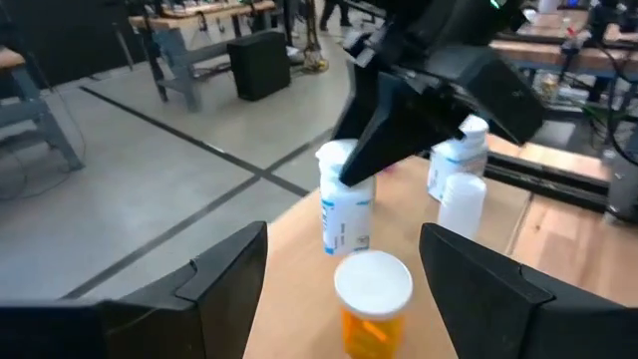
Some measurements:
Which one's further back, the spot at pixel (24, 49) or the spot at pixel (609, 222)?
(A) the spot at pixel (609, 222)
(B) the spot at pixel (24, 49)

B

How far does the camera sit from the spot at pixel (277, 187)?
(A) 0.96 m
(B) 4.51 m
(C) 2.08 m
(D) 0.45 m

C

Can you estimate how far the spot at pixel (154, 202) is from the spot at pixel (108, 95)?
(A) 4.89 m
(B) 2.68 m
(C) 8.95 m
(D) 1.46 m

B

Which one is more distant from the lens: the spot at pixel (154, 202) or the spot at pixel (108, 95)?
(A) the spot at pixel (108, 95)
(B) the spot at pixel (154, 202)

A

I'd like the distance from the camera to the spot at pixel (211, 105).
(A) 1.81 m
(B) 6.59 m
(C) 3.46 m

C

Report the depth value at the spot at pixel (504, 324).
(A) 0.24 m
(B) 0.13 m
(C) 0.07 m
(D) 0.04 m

C

